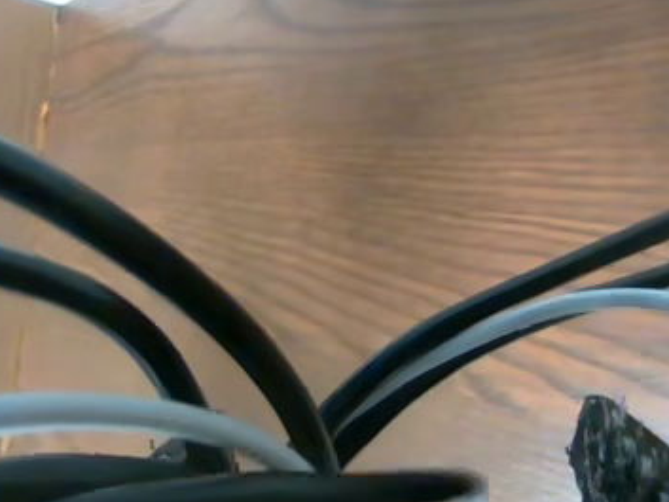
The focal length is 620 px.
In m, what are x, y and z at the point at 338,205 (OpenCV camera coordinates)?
(0.003, -0.029, 0.394)

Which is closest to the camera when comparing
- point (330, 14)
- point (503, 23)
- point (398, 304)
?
point (503, 23)

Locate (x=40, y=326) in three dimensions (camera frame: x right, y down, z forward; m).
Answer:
(-0.372, 0.096, 0.822)

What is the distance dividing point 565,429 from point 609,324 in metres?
0.051

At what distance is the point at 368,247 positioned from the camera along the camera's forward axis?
370mm

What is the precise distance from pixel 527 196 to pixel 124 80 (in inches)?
20.65

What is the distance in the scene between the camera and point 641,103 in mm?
248

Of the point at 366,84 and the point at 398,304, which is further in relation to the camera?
the point at 366,84

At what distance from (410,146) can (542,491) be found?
192 millimetres

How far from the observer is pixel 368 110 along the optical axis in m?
0.378

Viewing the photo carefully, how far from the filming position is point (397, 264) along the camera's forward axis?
1.150 feet

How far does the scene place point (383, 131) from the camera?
0.366 m

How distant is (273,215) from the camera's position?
0.447 m

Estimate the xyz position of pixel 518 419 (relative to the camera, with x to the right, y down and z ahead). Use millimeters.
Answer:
(87, 79, 284)

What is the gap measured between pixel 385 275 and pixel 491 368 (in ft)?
0.290

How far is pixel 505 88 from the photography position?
11.87 inches

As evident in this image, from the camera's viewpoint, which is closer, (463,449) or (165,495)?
(165,495)

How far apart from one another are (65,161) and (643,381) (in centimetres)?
74.5

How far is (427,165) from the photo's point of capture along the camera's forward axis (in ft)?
1.111

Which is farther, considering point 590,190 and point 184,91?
point 184,91

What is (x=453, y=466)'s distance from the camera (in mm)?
312

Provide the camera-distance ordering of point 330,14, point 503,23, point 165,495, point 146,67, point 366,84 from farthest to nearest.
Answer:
point 146,67, point 330,14, point 366,84, point 503,23, point 165,495

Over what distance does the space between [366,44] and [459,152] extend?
0.109m
